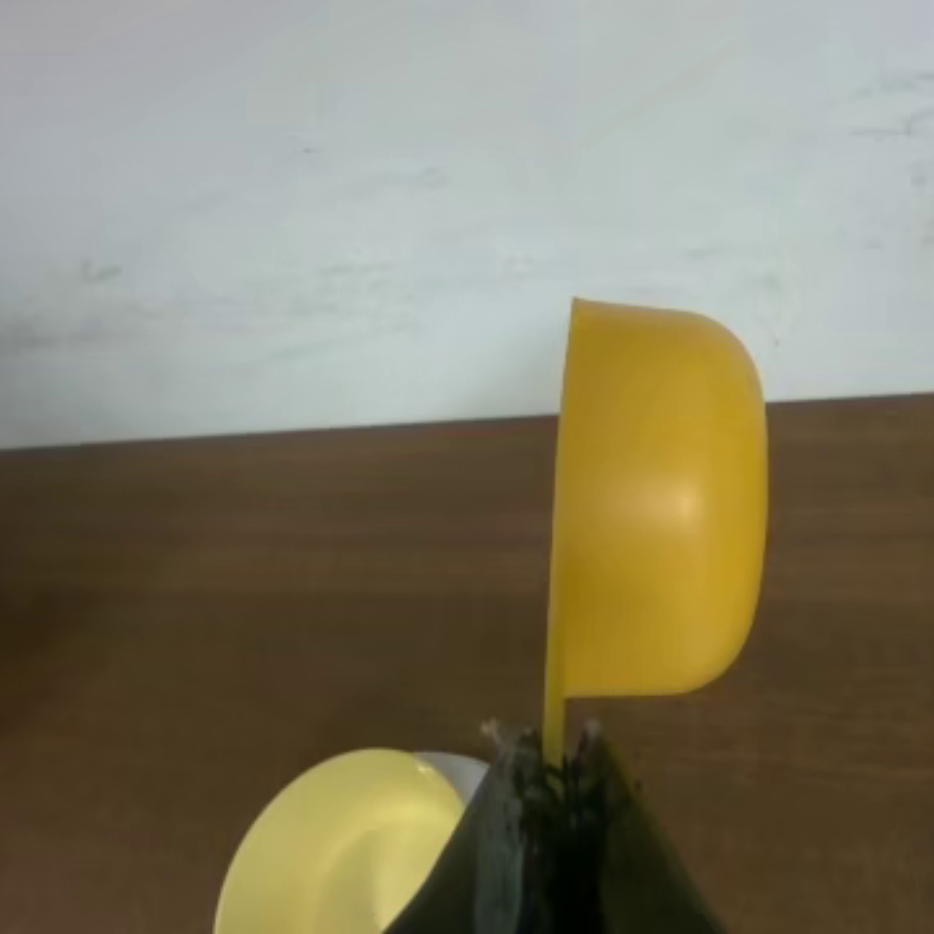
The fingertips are 327 mm off the table.
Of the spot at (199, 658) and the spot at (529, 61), the spot at (199, 658) is lower.
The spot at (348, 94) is 253 mm above the table.
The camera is 418 mm above the table.
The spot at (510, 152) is 205 mm above the table.
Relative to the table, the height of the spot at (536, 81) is 239 mm.
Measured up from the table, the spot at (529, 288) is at 114 mm.
